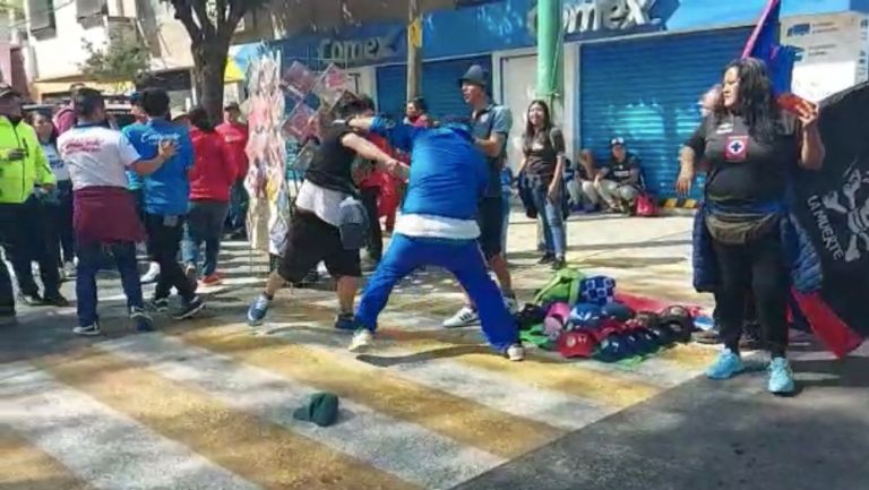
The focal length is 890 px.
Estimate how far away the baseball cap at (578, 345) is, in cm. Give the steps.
Endpoints: (556, 343), (596, 343)
True size ≈ 25.6 cm
Size in the image = 596 - 556 = 40 px
Depth = focal length * true size / size in the image = 890 * 25.6 / 40 = 569.6 cm
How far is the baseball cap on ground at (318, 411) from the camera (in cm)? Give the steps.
Endpoints: (293, 412), (339, 412)
True size ≈ 23.5 cm
Size in the image = 339 - 293 = 46 px
Depth = focal length * true size / size in the image = 890 * 23.5 / 46 = 454.7 cm
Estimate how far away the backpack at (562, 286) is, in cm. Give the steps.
Endpoints: (534, 295), (579, 295)
True size ≈ 31.5 cm
Size in the image = 579 - 534 = 45 px
Depth = focal length * true size / size in the image = 890 * 31.5 / 45 = 623.0 cm
